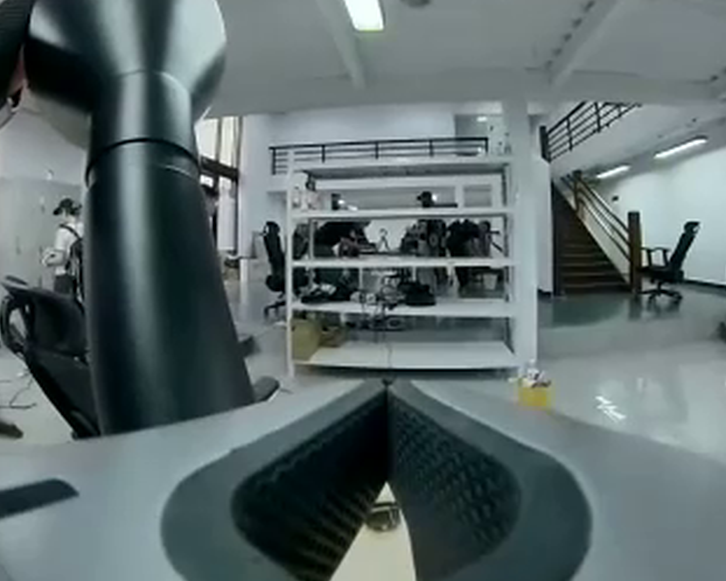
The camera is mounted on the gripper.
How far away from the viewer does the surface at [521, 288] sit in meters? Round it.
3.1
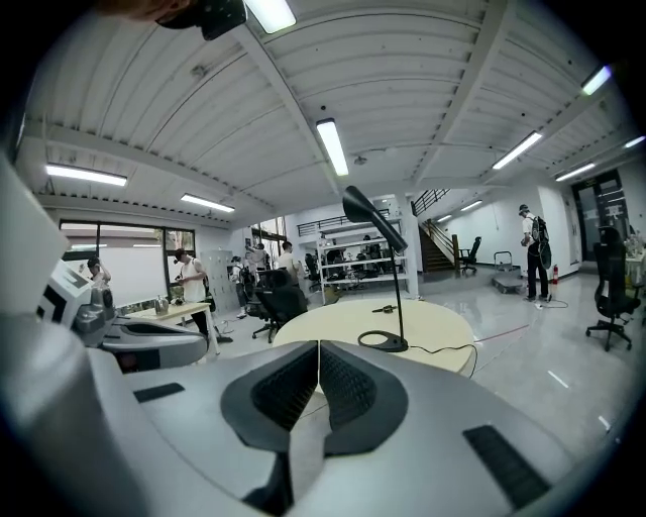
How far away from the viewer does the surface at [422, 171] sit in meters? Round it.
2.6
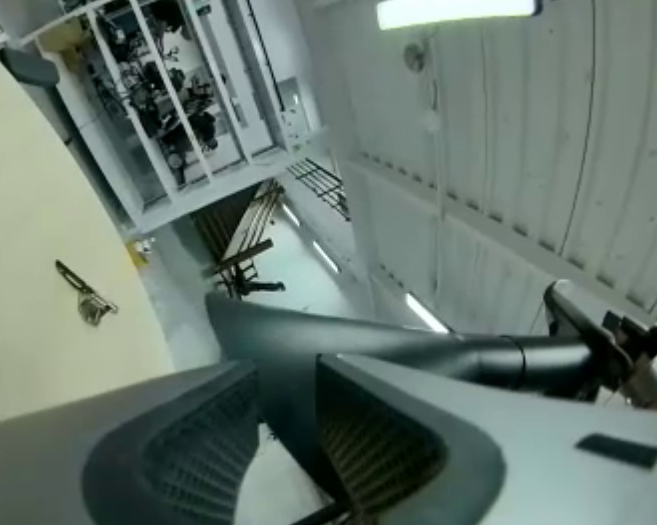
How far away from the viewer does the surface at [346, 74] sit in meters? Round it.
3.2
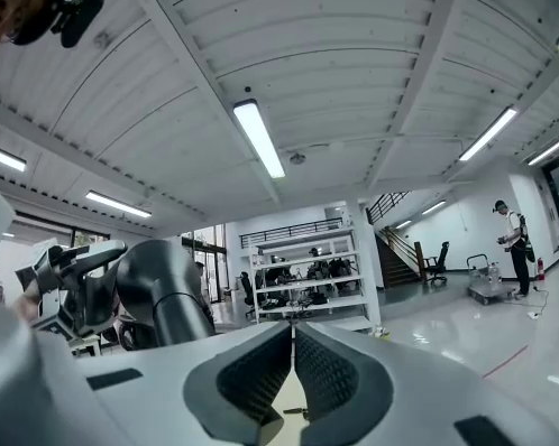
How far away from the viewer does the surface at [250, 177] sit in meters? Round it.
3.0
